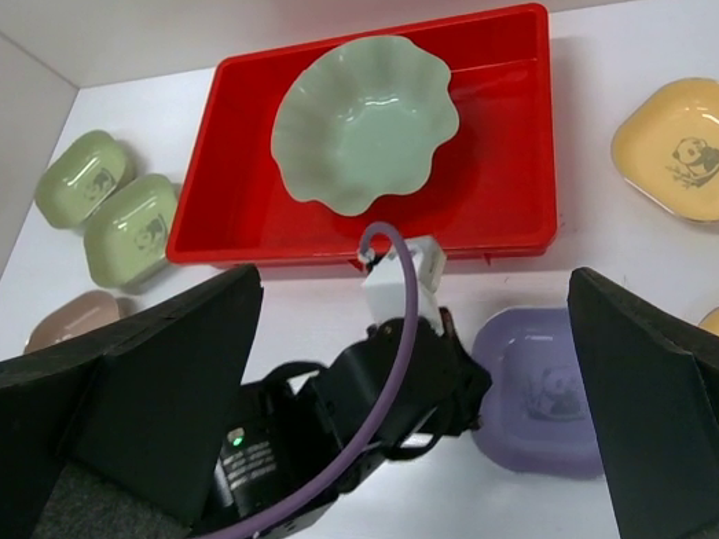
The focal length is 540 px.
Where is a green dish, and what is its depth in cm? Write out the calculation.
Position in the image: (125, 234)
Opposite edges: (118, 287), (138, 179)
Apparent size = sqrt((138 - 118)^2 + (287 - 179)^2) = 110 px
True size: about 14.9 cm
Distance from the camera = focal length * true size / apparent size = 540 * 14.9 / 110 = 73.1 cm
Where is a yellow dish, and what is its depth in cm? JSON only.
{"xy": [700, 147], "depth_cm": 55.5}
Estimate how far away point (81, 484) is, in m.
0.075
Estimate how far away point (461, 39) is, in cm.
64.4
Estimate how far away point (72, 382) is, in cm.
7.3
